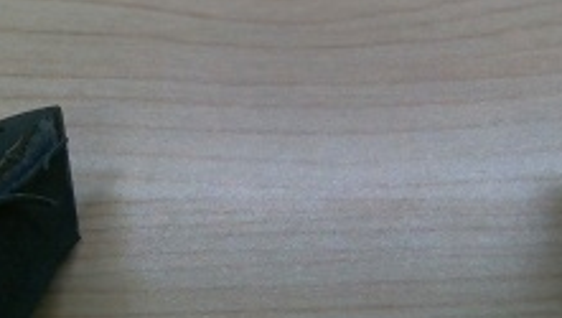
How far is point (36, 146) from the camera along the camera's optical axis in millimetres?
76

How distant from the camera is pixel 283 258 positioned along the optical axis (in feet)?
0.317

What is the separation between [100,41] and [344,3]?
0.051 meters

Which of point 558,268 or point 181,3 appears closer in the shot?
point 558,268

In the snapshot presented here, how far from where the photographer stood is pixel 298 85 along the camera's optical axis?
0.108 meters

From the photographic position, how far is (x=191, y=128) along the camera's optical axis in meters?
0.105

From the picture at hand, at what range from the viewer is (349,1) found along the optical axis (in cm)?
11.4

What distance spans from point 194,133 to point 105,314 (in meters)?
0.035

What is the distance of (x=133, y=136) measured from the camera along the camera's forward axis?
10.5 centimetres

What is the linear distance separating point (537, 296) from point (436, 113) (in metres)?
0.036

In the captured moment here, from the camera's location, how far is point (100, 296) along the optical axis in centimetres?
9.5

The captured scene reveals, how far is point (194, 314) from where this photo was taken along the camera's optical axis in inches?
3.70

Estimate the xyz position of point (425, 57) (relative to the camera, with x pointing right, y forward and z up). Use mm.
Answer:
(29, 109, 20)

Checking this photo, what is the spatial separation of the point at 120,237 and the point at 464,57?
7.4 centimetres

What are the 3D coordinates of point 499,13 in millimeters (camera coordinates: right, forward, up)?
(45, 112, 30)

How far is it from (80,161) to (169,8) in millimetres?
37

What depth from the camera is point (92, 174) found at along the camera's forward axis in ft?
0.338

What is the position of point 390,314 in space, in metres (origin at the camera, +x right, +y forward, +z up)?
(0.018, 0.093, -0.025)

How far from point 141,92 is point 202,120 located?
14mm
